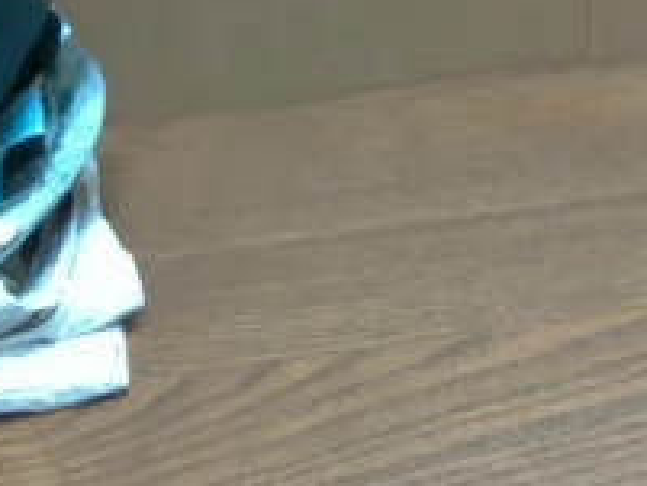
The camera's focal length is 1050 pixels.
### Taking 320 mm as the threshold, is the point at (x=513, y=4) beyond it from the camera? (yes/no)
Yes

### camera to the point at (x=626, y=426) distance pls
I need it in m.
The range from the camera to the point at (x=626, y=426) is 0.360 m.

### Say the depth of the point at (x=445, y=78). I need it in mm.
Relative to the camera, the point at (x=445, y=78) sits at a depth of 628 mm.

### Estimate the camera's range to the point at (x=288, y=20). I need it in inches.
From where the picture was taken, the point at (x=288, y=20) is about 23.4 in away.

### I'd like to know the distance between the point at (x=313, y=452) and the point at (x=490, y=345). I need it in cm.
Between the point at (x=313, y=452) and the point at (x=490, y=345), the distance is 8.7 cm.

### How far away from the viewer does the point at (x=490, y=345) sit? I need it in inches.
From the viewpoint of this photo, the point at (x=490, y=345) is 16.0 in away.

